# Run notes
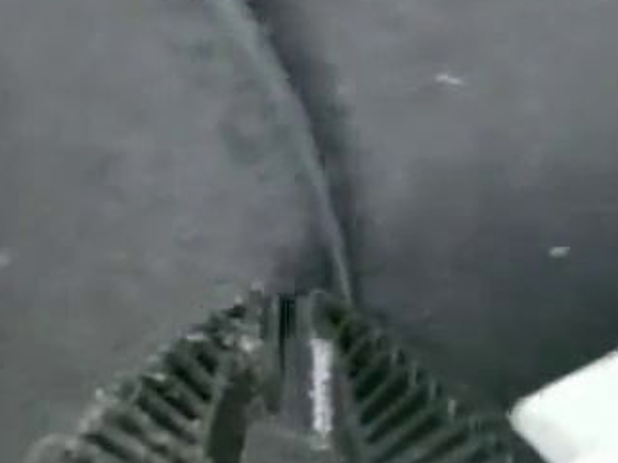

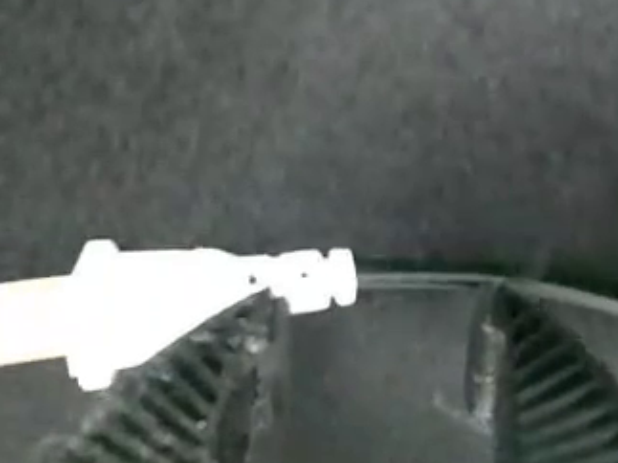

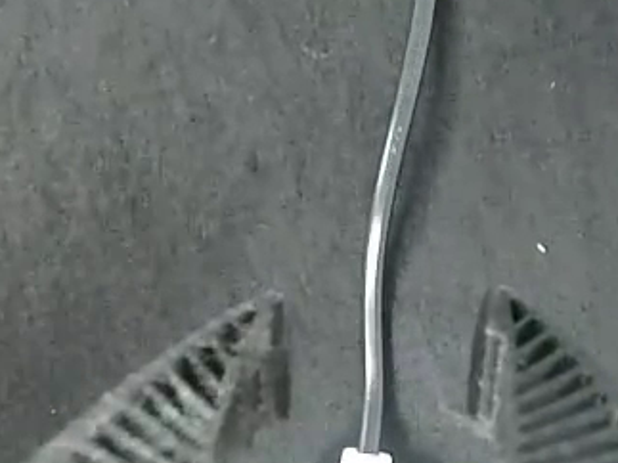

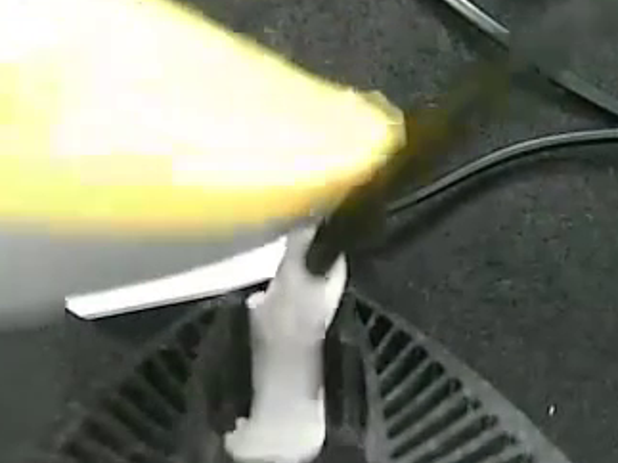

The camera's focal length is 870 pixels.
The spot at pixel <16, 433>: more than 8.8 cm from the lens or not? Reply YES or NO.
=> YES
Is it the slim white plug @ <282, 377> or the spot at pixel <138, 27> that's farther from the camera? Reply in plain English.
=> The slim white plug @ <282, 377> is the more distant one.
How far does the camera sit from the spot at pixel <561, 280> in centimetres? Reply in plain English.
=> It's 22.4 cm away.
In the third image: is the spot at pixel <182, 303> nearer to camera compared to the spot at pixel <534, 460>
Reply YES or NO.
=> NO
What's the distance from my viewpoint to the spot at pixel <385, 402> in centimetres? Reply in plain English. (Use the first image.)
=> I'd say 10.3 cm.
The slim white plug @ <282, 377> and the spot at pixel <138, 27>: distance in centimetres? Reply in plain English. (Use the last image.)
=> approx 6.8 cm
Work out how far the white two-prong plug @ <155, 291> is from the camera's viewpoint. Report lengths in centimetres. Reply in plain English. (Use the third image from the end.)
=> 13.1 cm from the camera.
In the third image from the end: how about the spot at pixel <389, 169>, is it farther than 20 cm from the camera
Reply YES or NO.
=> NO
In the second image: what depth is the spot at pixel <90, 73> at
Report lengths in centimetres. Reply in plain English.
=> The depth is 11.4 cm.
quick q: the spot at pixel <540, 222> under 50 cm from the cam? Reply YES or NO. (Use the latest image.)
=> YES
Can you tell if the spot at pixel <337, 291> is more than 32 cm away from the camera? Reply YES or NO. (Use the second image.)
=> NO
